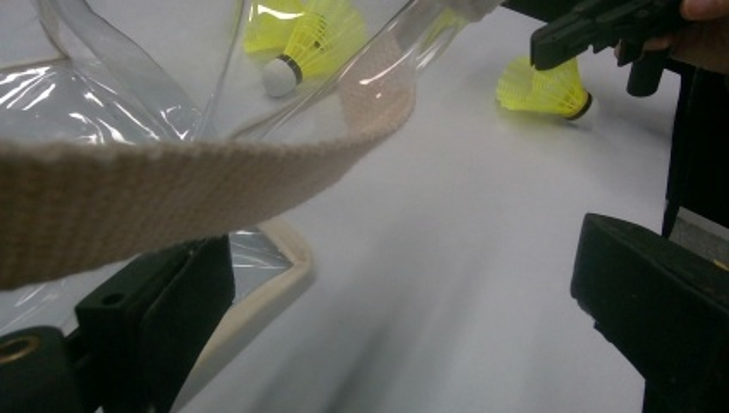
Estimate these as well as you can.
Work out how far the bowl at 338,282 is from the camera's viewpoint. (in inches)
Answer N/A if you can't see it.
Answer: N/A
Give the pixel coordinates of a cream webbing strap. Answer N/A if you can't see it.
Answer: 172,184
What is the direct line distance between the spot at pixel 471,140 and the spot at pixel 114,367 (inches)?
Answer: 10.3in
